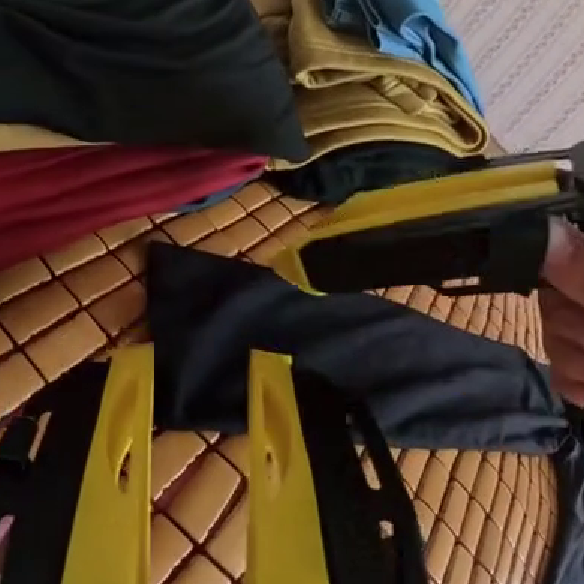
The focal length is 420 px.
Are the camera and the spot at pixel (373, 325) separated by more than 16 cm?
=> Yep
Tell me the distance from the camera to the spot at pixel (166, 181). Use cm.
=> That's 26.7 cm.
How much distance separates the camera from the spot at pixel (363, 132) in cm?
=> Depth: 36.7 cm.
